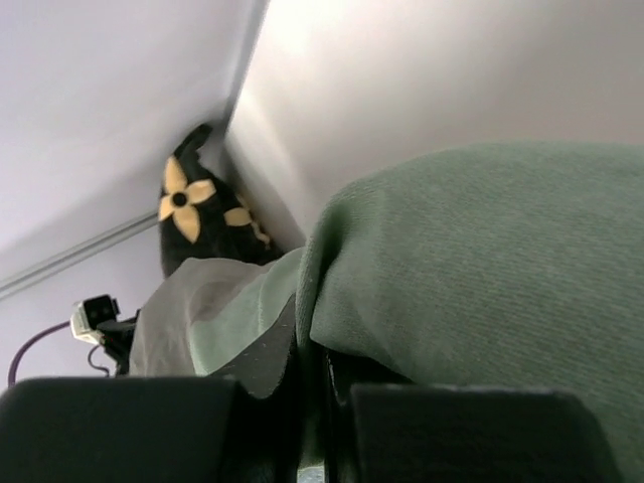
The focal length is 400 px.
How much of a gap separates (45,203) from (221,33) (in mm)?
398

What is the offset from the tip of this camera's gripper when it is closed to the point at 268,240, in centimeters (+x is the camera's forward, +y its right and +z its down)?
(56.4, -9.3, -2.7)

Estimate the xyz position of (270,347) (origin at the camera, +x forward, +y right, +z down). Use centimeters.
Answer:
(9.3, -1.2, 2.4)

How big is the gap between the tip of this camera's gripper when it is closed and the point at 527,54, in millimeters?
195

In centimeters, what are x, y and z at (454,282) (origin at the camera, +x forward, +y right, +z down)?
(8.3, 2.8, 0.8)

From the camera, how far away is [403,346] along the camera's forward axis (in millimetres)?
85

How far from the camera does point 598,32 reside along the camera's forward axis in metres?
0.195

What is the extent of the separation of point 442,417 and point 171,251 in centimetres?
70.9

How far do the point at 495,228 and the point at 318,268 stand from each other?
0.044 meters

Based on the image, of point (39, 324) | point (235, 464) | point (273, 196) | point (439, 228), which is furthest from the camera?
point (39, 324)

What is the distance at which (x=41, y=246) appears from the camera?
0.761 m

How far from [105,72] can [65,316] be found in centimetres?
66.6

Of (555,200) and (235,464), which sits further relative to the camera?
(555,200)

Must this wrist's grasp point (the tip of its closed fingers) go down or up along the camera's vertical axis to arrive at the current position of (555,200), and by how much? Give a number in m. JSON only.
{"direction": "up", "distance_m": 0.030}

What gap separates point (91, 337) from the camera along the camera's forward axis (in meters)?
0.485

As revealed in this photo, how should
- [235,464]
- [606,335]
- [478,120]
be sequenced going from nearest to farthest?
[235,464] < [606,335] < [478,120]

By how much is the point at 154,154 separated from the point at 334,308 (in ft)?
2.142

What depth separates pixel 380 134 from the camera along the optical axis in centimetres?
35.6

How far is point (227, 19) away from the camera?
0.429m

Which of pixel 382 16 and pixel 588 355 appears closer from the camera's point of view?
pixel 588 355

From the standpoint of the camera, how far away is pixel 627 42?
189mm

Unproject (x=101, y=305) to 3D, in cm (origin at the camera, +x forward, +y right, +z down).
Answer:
(51.3, -28.9, 7.9)

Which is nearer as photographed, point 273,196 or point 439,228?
point 439,228

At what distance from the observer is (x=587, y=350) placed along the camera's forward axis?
0.228 feet

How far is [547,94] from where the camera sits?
0.228m

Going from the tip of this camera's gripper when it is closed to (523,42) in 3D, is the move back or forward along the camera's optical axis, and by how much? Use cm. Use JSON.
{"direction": "forward", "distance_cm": 7.6}

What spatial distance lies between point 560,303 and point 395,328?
33 millimetres
